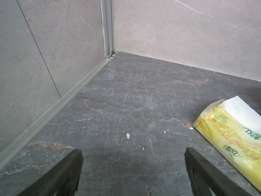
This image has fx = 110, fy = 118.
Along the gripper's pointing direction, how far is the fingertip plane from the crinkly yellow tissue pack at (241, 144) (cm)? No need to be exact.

5 cm.

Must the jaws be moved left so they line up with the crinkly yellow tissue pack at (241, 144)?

No.

